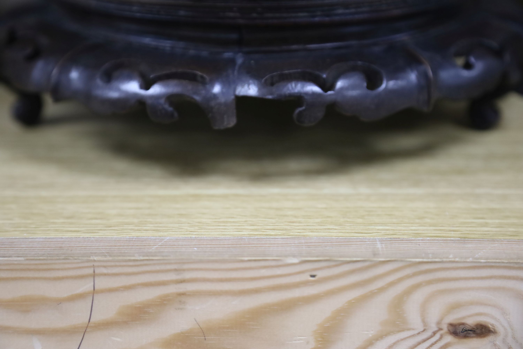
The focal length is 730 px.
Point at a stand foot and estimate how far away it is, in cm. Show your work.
Position in the image: (27, 109)
Opposite edges: (26, 125), (29, 94)
Apparent size = sqrt((29 - 26)^2 + (125 - 94)^2) = 31 px
Real size ≈ 1.6 cm
Depth = focal length * real size / apparent size = 730 * 1.6 / 31 = 37.7 cm
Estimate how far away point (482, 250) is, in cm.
27.4
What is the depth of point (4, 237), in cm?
28.3
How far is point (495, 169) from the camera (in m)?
0.33
